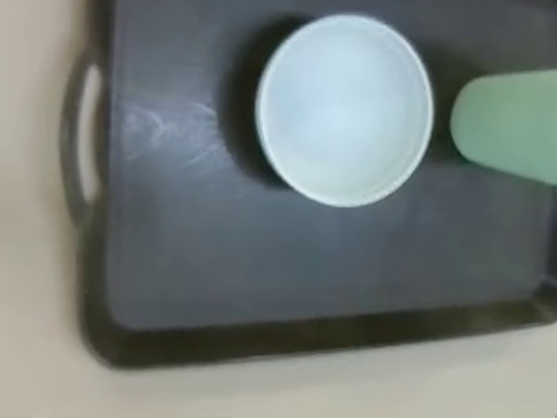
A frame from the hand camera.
**Set the gripper width for the white bowl at (345, 107): how wide is it? Use cm.**
12.2

**Between the tray at (210, 263) and the white bowl at (345, 107), what's the distance? Use cm.**
14.0

